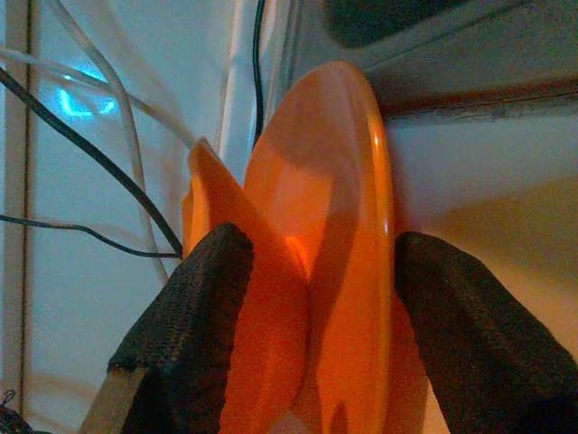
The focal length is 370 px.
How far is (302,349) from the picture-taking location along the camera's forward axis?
166 millimetres

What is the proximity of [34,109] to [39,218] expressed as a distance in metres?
0.12

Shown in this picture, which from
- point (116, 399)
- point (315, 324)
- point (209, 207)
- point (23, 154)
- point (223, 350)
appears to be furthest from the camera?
point (23, 154)

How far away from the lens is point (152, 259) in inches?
13.62

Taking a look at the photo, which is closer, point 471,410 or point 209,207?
point 471,410

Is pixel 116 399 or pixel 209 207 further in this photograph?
pixel 209 207

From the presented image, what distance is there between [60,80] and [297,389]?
0.30 meters

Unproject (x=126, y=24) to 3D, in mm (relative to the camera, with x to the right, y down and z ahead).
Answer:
(-141, -164, 309)

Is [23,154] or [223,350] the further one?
[23,154]

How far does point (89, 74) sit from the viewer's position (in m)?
0.30

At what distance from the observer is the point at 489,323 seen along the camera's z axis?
0.214ft

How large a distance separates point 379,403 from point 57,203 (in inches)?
12.68

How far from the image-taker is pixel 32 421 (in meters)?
0.35

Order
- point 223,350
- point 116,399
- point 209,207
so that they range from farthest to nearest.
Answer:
point 209,207 > point 223,350 > point 116,399

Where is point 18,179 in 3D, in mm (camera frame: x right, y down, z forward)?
(-224, -31, 296)

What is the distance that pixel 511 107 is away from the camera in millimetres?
87

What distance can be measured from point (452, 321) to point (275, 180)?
0.18m

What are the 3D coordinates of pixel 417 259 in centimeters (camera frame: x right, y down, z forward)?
(3.0, 1.0, 8.7)

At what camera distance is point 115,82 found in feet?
1.02

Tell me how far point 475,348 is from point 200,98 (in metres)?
0.33

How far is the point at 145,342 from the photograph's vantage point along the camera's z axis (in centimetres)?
6.2

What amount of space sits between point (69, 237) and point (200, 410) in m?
0.32

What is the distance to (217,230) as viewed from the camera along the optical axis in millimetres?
97
